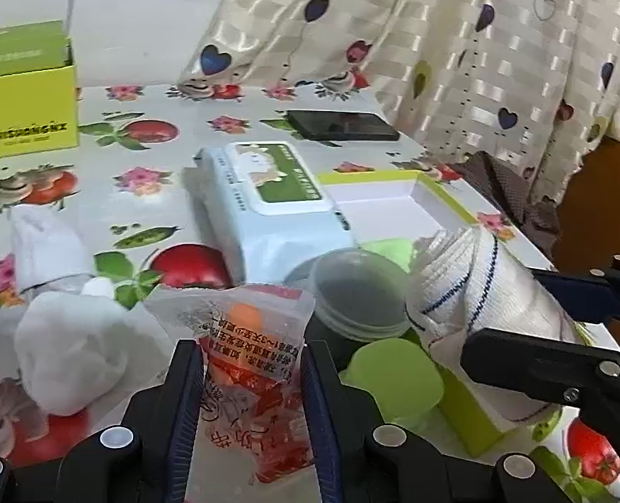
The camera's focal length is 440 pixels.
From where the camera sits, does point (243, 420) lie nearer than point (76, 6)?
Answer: Yes.
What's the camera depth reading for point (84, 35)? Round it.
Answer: Around 50 centimeters.
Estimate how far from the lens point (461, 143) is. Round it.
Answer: Around 92 centimeters.
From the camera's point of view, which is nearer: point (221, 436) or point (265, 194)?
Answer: Point (221, 436).
